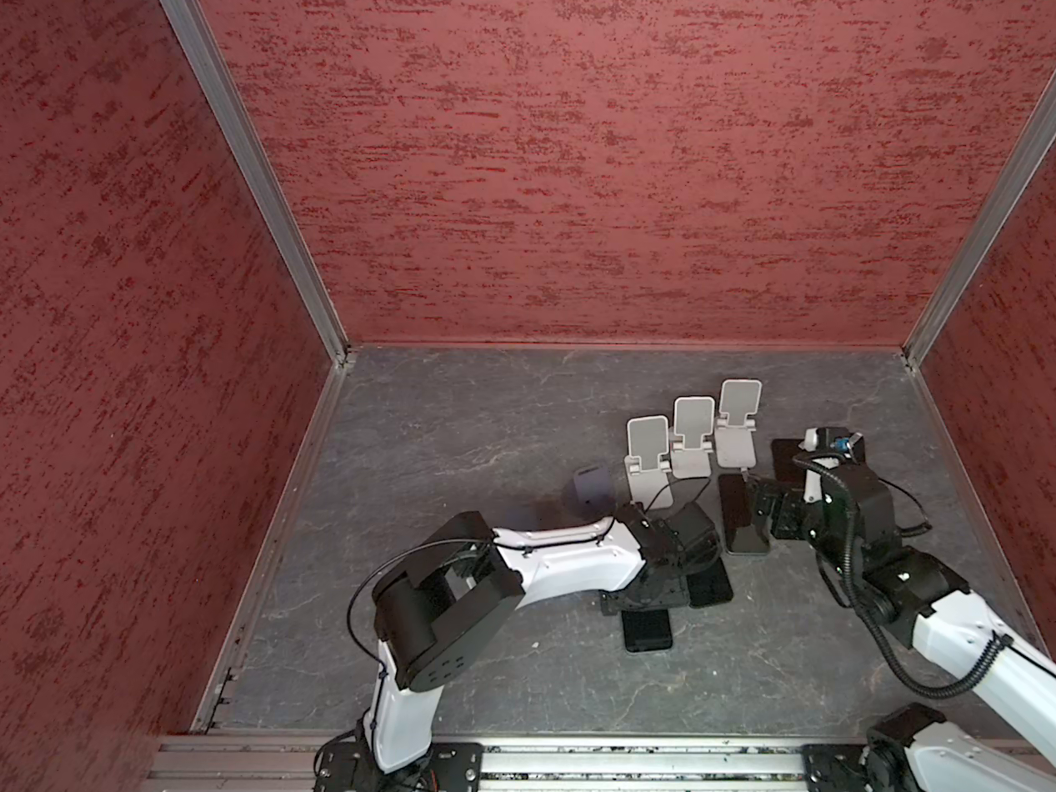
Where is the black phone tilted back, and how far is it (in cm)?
(720, 588), 90.4 cm
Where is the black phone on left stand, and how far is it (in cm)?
(730, 517), 98.0 cm
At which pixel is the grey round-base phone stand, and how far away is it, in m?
(592, 486), 0.955 m
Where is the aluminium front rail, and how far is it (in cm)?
(239, 774), 76.7 cm
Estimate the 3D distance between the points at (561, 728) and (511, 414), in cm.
53.9
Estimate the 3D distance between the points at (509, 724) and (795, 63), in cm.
97.7
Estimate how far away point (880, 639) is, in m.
0.566
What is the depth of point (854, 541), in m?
0.607
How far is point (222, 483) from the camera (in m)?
0.896
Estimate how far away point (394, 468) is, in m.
1.050
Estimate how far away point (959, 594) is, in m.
0.560
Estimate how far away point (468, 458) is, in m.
1.068
